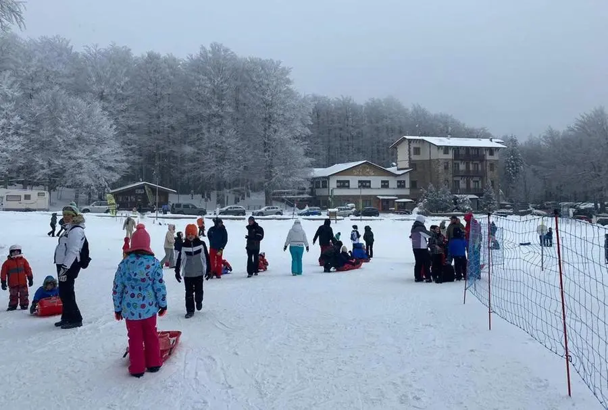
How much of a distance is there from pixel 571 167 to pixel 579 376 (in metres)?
74.4

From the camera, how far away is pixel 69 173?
169 feet

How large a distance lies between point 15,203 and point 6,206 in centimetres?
79

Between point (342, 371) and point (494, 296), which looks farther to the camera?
point (494, 296)

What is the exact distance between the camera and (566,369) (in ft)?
16.7

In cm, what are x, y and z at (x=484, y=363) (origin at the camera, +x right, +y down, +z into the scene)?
(216, 189, 559)

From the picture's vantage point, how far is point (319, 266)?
1628 centimetres

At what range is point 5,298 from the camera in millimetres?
10172

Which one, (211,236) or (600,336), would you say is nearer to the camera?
(600,336)

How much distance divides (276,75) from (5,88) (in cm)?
3202

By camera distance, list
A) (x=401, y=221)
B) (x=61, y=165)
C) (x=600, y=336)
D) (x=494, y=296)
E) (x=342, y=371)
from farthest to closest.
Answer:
(x=61, y=165)
(x=401, y=221)
(x=494, y=296)
(x=600, y=336)
(x=342, y=371)

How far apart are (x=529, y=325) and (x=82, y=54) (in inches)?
2779

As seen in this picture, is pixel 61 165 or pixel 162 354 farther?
pixel 61 165

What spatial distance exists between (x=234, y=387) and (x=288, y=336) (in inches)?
75.6

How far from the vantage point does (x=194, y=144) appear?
59.6 meters

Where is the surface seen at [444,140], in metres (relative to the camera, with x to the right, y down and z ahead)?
(20.89, -9.62, 69.19)

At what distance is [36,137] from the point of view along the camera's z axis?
52.6 metres

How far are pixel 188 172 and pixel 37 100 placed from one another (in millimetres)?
18938

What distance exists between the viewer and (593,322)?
7371 millimetres

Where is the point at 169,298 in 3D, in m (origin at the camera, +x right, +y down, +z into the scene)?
(-2.90, 2.02, 10.03)

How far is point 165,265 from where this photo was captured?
15758 mm

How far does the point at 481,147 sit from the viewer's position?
6838 cm

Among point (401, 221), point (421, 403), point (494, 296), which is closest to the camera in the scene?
point (421, 403)
